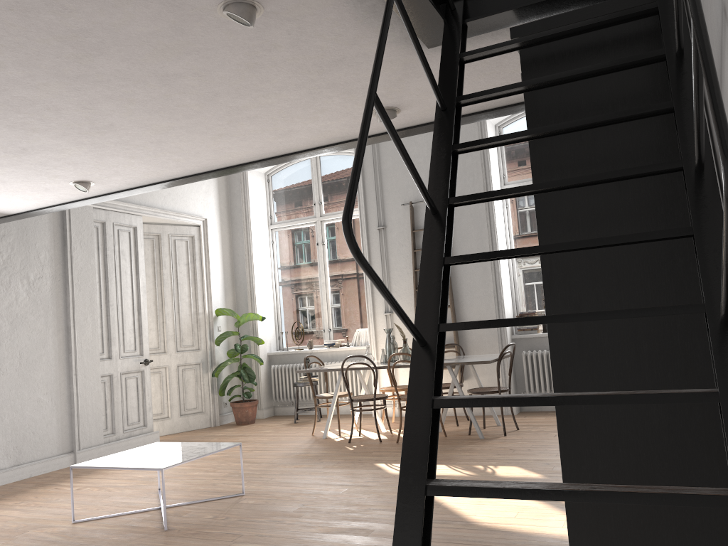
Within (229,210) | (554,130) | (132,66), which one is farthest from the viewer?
(229,210)

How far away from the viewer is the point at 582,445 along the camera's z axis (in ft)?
7.97

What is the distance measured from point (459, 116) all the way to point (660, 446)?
4.74 feet

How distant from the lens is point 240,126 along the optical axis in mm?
3806

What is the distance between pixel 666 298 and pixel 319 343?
737cm

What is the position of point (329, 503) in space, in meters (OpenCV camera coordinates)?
(-0.24, 1.56, 4.37)

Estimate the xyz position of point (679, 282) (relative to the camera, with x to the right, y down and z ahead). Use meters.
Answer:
(1.15, 0.02, 2.31)

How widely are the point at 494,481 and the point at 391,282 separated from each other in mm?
6745

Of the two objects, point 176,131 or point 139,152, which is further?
point 139,152

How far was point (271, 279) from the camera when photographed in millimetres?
9763

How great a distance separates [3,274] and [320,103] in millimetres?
4295

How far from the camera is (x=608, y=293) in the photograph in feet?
7.91

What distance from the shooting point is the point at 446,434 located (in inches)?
263

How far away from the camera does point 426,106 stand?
3719 millimetres

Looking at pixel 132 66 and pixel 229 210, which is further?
pixel 229 210

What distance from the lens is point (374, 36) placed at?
2774 mm

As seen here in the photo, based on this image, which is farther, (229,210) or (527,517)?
(229,210)

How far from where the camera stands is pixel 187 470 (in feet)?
19.4

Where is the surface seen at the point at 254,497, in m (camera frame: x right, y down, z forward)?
(-0.82, 1.63, 4.71)

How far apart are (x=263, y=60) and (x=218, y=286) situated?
6.53m

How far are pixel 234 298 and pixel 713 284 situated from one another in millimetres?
8333

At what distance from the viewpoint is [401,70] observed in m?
3.16

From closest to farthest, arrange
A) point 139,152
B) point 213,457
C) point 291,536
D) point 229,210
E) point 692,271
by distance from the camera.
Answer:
point 692,271
point 291,536
point 139,152
point 213,457
point 229,210
